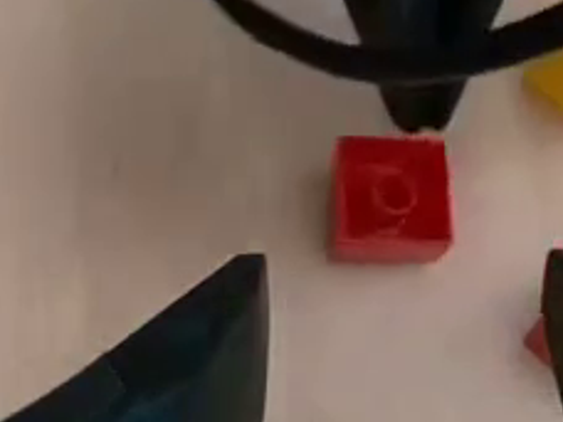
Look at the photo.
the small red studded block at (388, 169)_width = 3.3cm
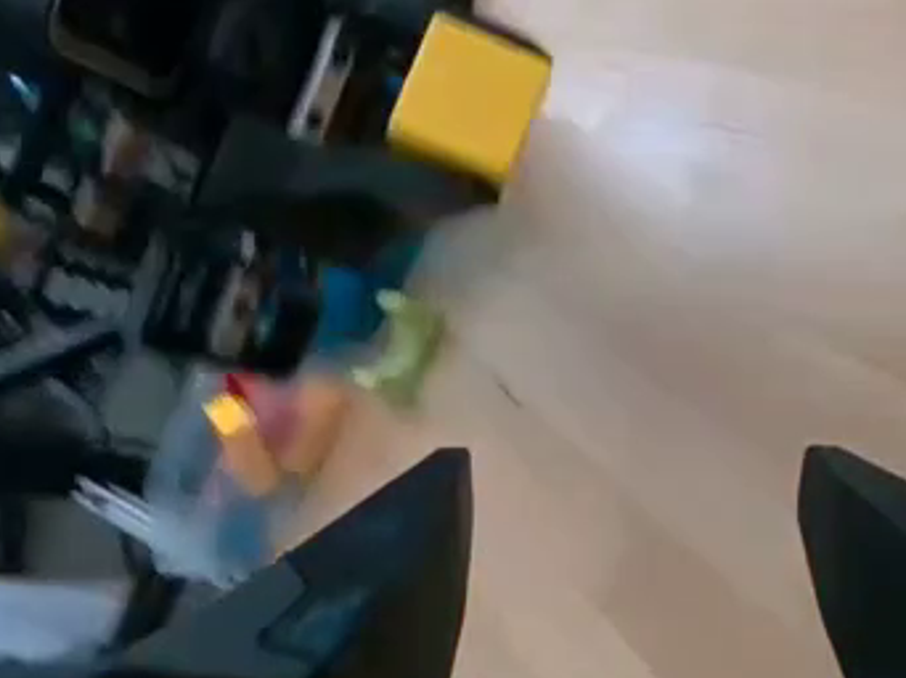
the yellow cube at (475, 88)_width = 3.0cm
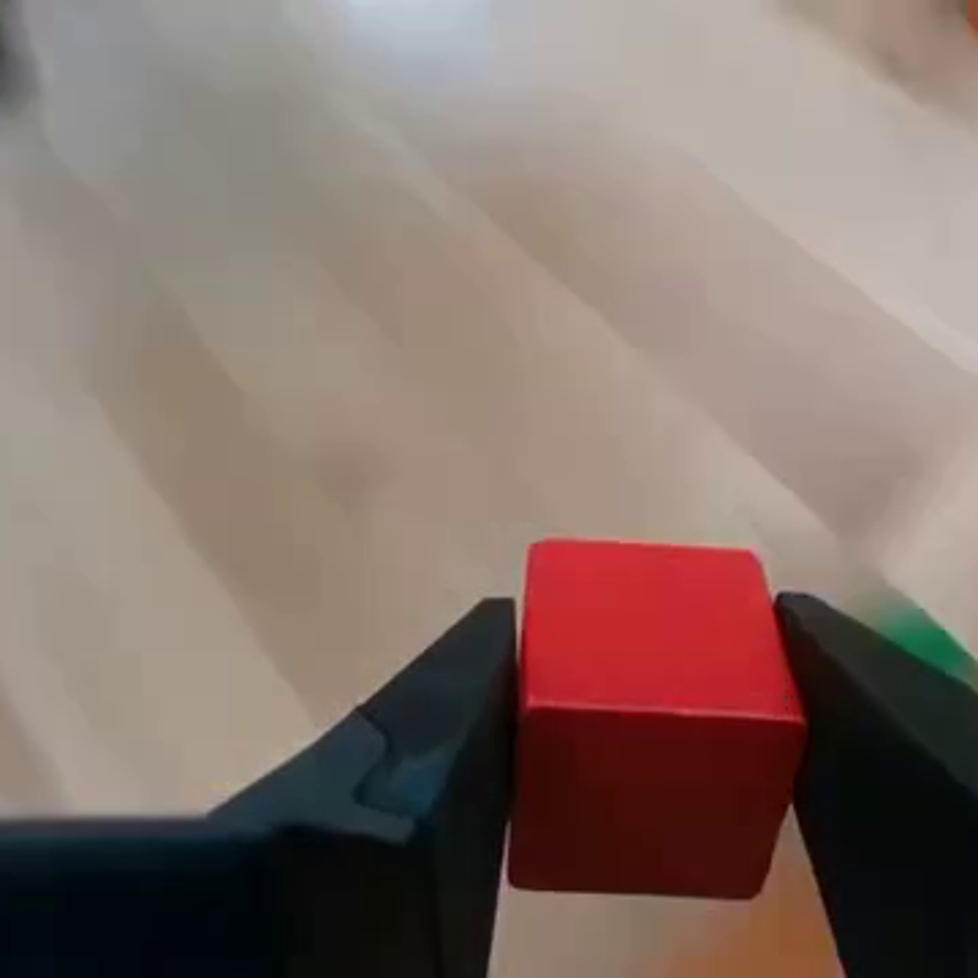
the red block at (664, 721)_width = 2.7cm
